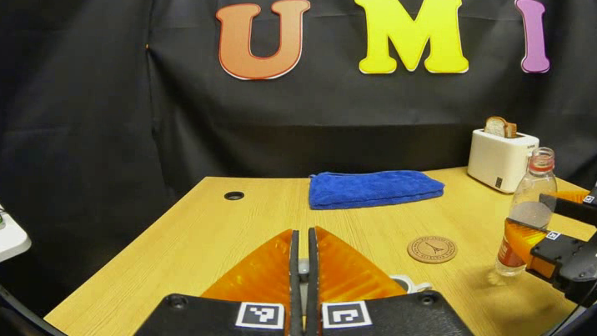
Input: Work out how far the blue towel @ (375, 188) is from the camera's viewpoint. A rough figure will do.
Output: 0.64 m
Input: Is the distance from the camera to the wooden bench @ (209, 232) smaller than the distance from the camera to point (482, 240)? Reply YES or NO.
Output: NO
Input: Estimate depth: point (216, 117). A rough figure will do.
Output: 0.79 m
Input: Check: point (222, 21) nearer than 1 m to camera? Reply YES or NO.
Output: YES
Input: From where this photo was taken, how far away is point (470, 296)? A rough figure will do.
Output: 0.28 m
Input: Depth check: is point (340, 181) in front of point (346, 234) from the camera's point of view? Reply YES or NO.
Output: NO
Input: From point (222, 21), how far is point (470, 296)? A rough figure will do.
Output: 1.00 m
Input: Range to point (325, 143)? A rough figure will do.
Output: 0.76 m
